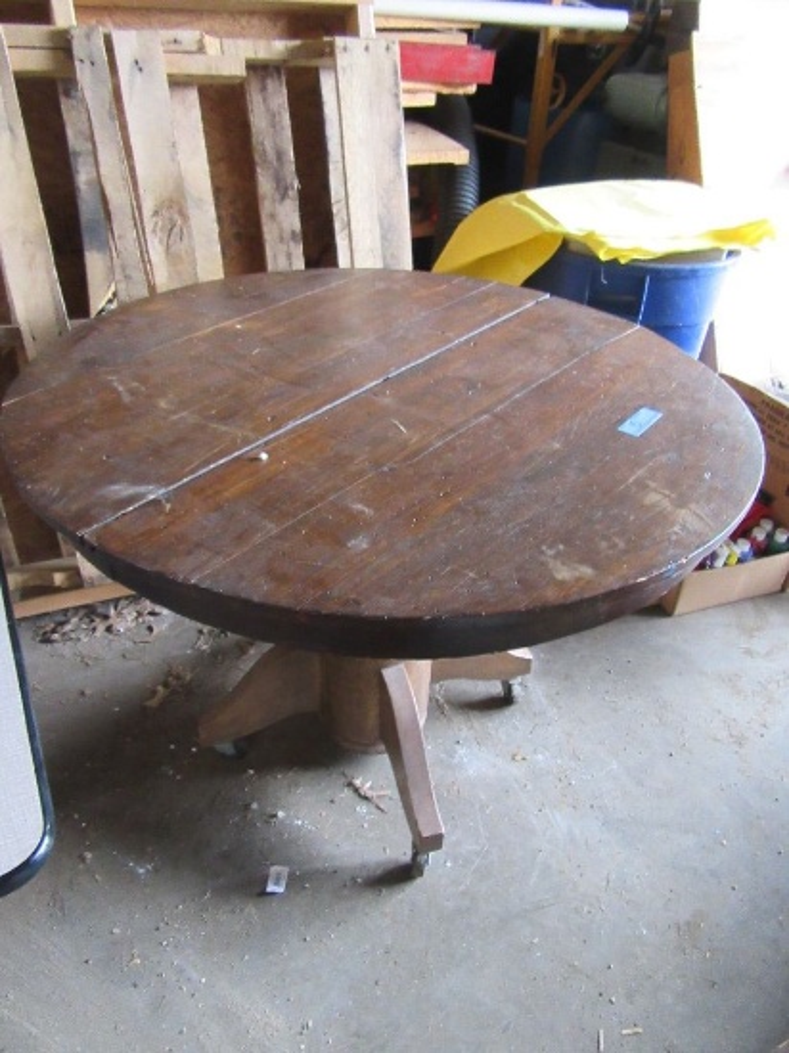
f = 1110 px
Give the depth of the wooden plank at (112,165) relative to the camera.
Somewhere near 2.48 metres.

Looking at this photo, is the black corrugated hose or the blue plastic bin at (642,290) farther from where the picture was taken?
The black corrugated hose, by depth.

